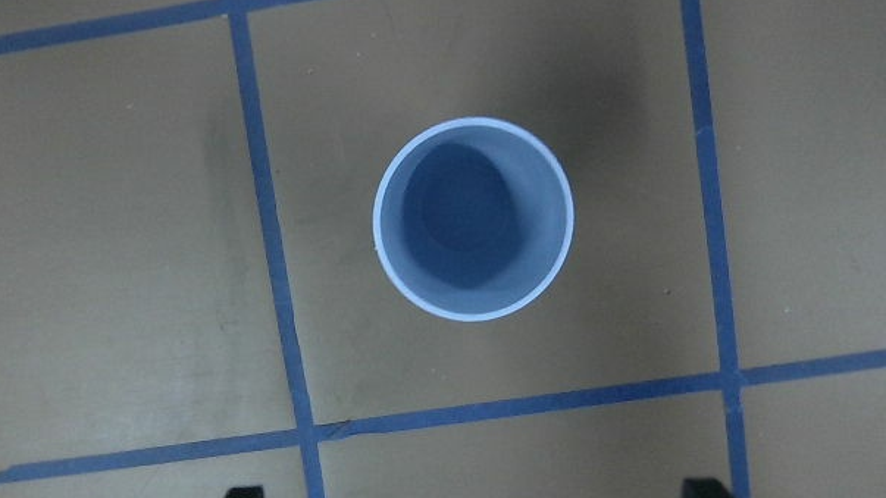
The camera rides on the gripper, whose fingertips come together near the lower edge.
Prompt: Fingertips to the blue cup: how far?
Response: Something like 22.5 cm.

